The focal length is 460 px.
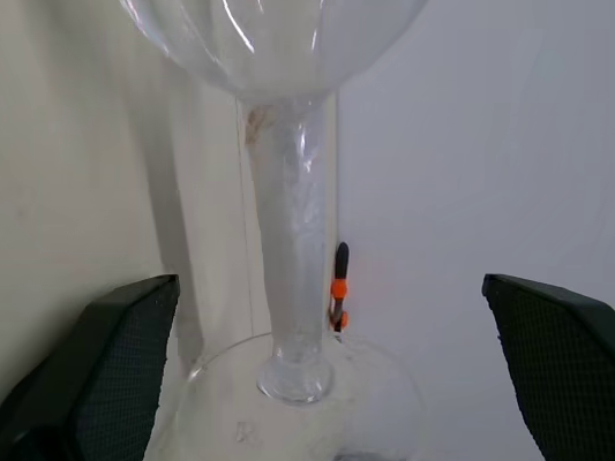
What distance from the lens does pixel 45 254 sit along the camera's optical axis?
0.077m

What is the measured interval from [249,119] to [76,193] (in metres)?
0.036

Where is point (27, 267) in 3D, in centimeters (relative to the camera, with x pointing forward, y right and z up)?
(7.3, -4.7, -0.6)

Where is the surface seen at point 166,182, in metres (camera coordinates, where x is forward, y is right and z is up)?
(0.119, -0.037, 0.013)

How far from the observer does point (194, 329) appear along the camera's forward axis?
13.6cm

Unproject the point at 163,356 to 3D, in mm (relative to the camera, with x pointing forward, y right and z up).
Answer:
(83, -27, -24)

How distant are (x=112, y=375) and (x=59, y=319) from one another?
0.083 feet

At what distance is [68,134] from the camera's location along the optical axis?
8.2 centimetres

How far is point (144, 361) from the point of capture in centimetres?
7.5

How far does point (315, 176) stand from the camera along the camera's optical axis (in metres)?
0.096

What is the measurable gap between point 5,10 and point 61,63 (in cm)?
1.2

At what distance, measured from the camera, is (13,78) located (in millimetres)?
71

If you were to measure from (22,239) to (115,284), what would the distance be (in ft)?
0.088

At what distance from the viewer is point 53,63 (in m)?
0.078

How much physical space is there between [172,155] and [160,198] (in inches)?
0.52

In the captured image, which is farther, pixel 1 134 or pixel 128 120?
pixel 128 120

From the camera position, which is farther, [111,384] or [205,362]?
[205,362]

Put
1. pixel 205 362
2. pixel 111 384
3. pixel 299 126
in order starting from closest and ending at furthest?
pixel 111 384, pixel 299 126, pixel 205 362

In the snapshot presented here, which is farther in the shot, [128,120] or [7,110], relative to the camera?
[128,120]

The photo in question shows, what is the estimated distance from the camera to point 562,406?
0.074 meters

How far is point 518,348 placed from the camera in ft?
0.287

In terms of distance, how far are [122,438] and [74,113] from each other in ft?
0.193

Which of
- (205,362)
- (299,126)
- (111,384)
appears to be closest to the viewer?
(111,384)
